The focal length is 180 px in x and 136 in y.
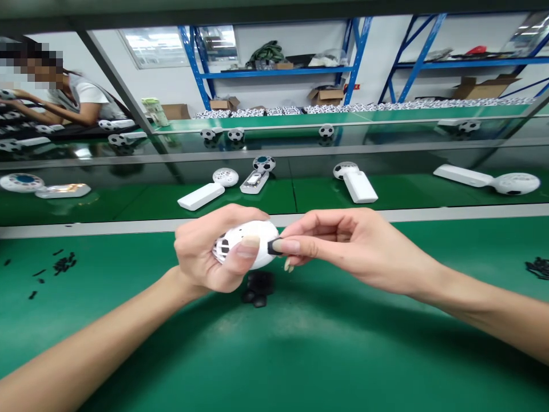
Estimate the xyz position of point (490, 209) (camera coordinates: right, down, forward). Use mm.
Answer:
(455, 9, 377)

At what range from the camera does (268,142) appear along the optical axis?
84.2cm

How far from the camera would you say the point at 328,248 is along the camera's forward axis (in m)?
0.140

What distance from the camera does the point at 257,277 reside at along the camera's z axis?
26.9 cm

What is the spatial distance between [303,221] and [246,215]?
5.1 centimetres

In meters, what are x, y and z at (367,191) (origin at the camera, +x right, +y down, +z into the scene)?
(0.207, -0.044, 0.397)

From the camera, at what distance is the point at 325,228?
17.4cm

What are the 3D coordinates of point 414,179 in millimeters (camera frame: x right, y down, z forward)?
(364, -90, 462)

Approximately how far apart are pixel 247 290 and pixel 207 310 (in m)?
0.058

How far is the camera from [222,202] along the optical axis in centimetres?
47.7

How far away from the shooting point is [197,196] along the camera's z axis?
40.6 cm

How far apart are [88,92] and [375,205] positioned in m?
1.574

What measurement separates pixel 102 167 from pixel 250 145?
1106 mm

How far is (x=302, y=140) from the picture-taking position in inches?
32.29

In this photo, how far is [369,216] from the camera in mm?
146

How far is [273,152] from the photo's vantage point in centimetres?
81.4
